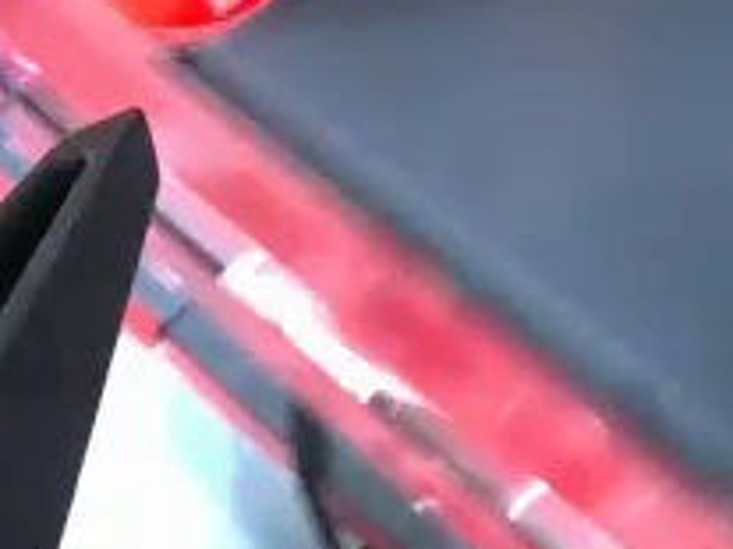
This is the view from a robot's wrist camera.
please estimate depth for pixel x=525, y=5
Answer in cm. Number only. 29.6
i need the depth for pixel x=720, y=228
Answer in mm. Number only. 260
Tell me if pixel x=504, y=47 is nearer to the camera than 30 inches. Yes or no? Yes
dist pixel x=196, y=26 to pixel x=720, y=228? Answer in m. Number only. 0.142
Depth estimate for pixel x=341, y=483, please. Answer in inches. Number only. 43.6
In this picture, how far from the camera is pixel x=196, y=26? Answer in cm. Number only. 30.3
